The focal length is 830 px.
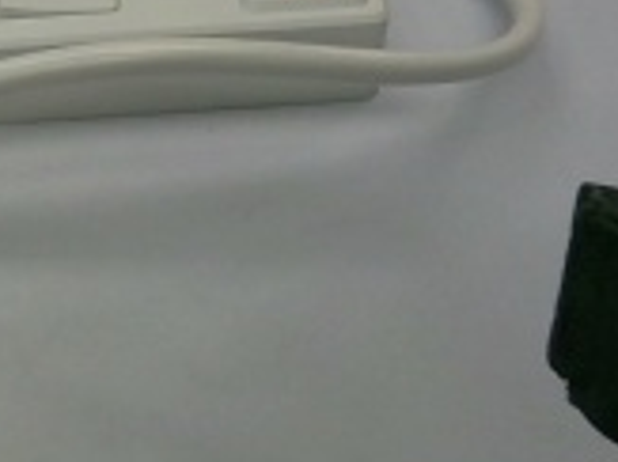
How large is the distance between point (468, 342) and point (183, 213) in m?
0.062

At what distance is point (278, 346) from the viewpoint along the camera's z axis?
161mm

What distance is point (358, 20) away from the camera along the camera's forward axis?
7.57 inches

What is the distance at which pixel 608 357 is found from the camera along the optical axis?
0.319 feet

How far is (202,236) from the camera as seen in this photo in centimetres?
17.7

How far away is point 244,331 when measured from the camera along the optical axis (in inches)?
6.42

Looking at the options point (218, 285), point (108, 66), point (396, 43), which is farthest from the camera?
point (396, 43)

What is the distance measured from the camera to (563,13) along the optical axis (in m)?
0.237

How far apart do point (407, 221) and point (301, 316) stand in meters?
0.034

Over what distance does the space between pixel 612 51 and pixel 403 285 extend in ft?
0.317

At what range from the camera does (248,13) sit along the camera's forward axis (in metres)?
0.189

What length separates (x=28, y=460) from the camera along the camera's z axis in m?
0.141

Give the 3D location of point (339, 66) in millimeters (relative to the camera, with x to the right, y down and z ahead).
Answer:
(5, -32, 162)

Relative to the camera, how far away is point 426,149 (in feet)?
0.655

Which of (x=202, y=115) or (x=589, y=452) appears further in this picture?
(x=202, y=115)

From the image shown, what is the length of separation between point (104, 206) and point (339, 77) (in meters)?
0.058

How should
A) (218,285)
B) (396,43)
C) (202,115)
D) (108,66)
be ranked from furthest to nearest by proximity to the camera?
1. (396,43)
2. (202,115)
3. (218,285)
4. (108,66)

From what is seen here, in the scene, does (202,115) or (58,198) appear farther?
(202,115)

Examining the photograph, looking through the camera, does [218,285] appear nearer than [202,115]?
Yes

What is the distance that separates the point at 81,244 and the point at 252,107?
0.057 meters

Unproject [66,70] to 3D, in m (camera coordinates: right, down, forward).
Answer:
(-0.044, -0.029, 0.145)

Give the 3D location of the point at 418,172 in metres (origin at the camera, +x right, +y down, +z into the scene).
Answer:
(0.023, -0.013, 0.195)

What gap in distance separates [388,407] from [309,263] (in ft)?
0.110
